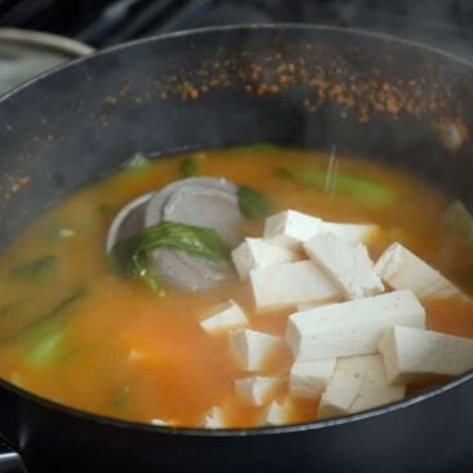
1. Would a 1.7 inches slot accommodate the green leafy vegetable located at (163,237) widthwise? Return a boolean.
True
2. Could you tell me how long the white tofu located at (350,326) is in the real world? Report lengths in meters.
0.057
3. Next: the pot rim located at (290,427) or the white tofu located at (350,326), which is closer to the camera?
pot rim
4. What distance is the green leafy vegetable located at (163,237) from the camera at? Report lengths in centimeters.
66.9
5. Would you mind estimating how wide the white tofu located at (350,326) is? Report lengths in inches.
0.8
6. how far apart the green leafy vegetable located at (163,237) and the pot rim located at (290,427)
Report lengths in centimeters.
20.9
